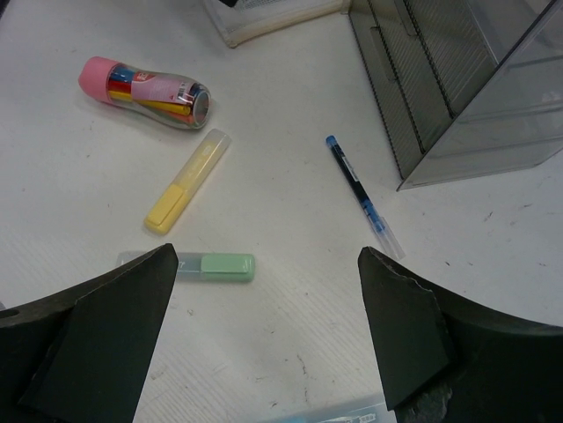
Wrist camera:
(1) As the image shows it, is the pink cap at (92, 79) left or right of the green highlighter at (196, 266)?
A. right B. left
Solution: B. left
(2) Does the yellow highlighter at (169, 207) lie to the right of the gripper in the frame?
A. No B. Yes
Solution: A. No
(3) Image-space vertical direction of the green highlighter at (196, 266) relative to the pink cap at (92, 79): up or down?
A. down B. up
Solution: A. down
